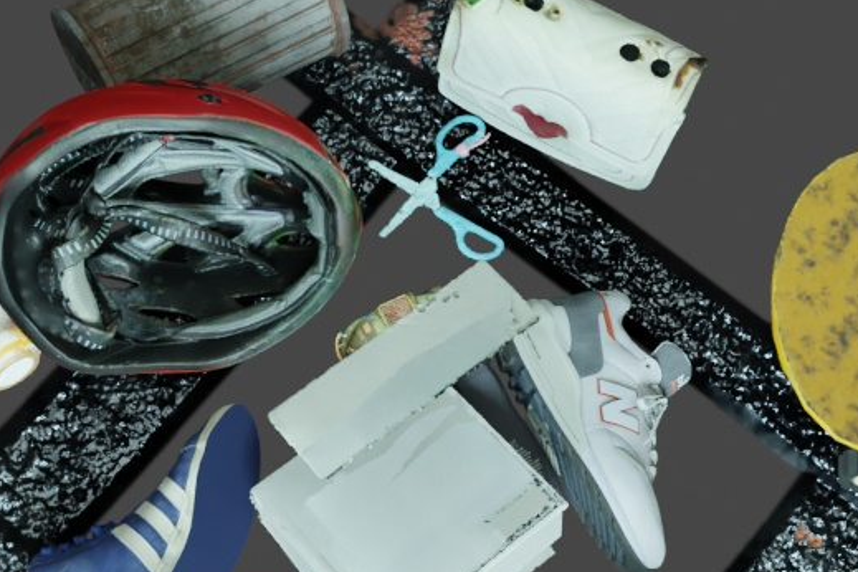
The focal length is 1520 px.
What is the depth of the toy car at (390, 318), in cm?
117.5
